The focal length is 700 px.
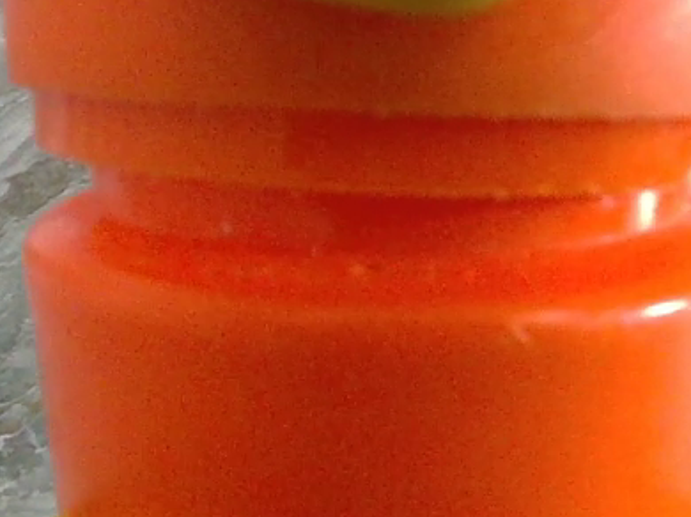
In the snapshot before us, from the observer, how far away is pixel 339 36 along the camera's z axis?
42mm

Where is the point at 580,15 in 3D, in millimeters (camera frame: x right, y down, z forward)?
(14, -15, 41)

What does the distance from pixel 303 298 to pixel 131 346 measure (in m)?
0.01

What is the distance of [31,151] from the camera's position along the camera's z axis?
340mm

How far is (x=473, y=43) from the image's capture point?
41 mm

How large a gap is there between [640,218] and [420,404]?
21 millimetres

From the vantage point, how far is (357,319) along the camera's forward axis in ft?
0.14

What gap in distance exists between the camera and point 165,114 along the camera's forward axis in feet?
0.15

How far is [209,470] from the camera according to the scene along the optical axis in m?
0.05

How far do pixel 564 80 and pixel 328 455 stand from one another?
28mm

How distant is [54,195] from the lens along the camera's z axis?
12.81 inches

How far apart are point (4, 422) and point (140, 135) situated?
0.27 m

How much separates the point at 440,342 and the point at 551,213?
12 mm

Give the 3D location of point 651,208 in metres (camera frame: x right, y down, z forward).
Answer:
(0.022, -0.004, 0.050)

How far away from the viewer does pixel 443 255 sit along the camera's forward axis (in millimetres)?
47

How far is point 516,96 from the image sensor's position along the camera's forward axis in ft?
0.14

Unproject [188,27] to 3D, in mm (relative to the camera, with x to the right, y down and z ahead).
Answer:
(-10, -14, 43)

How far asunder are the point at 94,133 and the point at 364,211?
0.065ft
